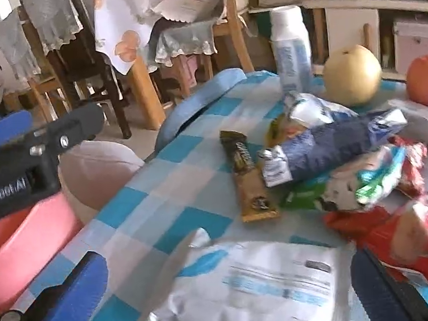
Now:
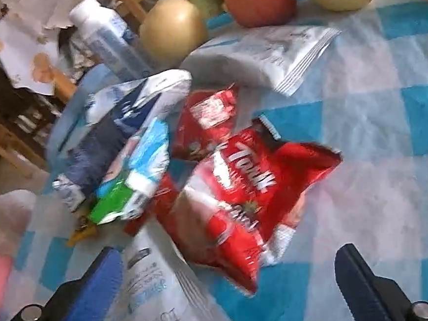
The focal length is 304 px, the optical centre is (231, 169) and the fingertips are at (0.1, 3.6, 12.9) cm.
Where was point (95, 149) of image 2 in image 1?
[327, 141]
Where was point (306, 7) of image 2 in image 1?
out of view
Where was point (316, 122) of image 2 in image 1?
out of view
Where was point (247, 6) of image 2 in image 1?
out of view
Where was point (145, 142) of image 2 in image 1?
[396, 157]
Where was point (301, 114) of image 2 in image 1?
out of view
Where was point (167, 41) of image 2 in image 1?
[357, 82]
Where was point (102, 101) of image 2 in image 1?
[312, 103]
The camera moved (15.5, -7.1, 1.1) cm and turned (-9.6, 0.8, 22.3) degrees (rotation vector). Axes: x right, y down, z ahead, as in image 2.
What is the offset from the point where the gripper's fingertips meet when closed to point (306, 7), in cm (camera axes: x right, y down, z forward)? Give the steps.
Same point in image 1: out of view, so can't triangulate
Depth ≈ 28.1 cm
Right of the camera ≈ 7.9 cm
Down from the camera ≈ -17.2 cm
From the fingertips = (right, down, depth) - fingertips = (7.9, -17.2, 28.1) - (0.1, 3.6, 12.9) = (7.8, -20.8, 15.2) cm
Between the fingers? no
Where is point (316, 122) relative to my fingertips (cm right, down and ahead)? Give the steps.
Same point in image 1: out of view, so can't triangulate
Depth ≈ 19.5 cm
Right of the camera ≈ 5.6 cm
Down from the camera ≈ -3.1 cm
From the fingertips = (right, down, depth) - fingertips = (5.6, -3.1, 19.5) - (0.1, 3.6, 12.9) = (5.5, -6.7, 6.6) cm
Between the fingers? no
